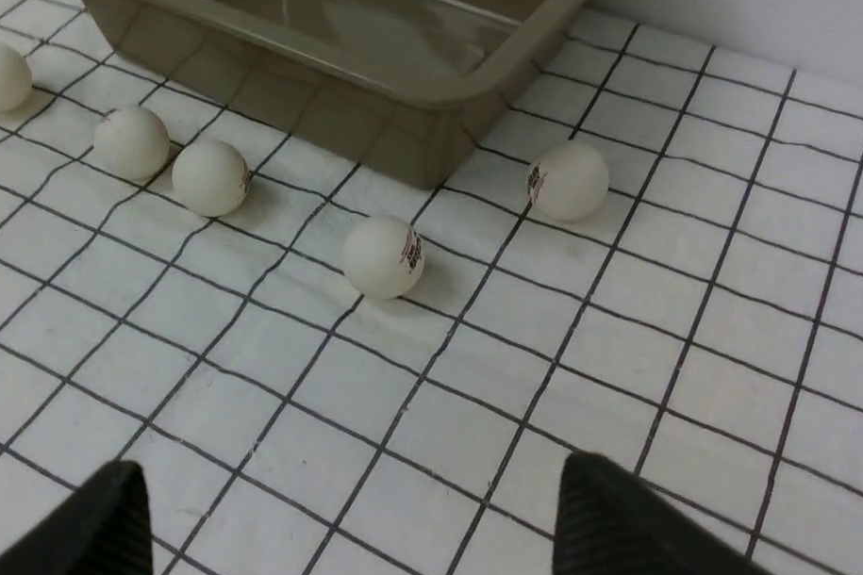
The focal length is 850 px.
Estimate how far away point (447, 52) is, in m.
0.54
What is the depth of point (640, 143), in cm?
47.9
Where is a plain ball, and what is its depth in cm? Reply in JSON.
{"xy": [384, 247], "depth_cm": 39.1}
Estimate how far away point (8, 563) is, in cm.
8.8
